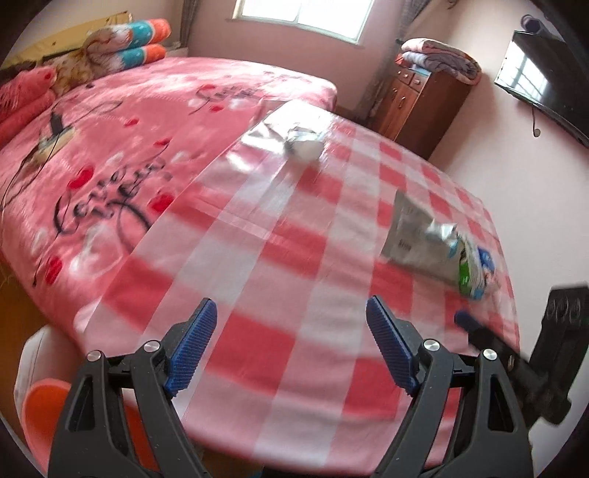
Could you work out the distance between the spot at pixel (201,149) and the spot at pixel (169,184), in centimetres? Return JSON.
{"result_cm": 13}

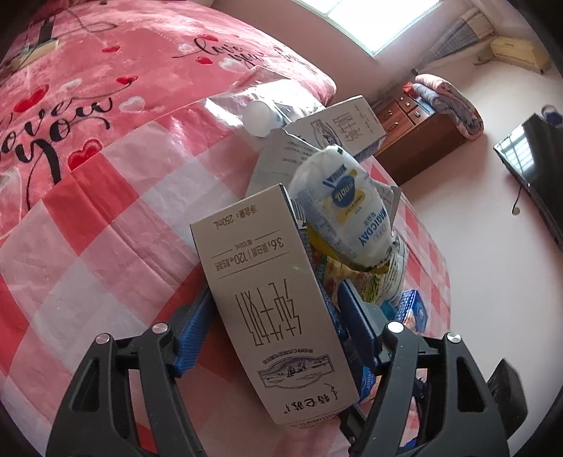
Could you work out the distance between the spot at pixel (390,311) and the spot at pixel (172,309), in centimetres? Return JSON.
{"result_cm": 20}

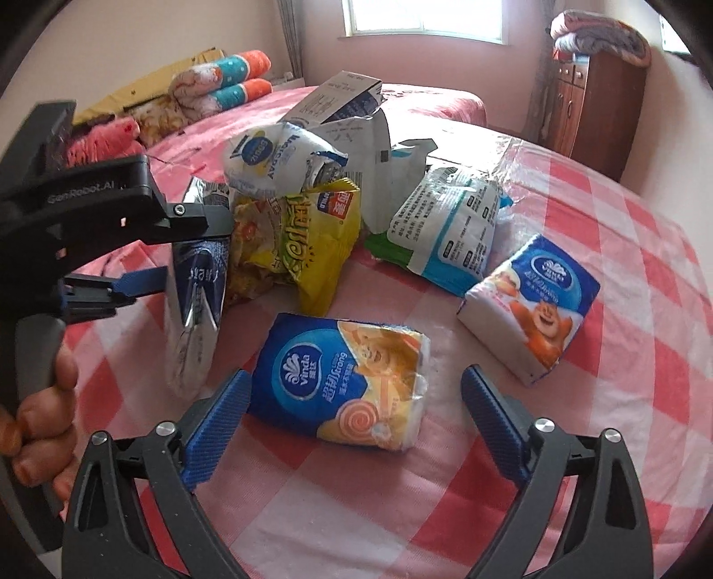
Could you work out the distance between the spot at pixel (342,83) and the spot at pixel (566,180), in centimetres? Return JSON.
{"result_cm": 25}

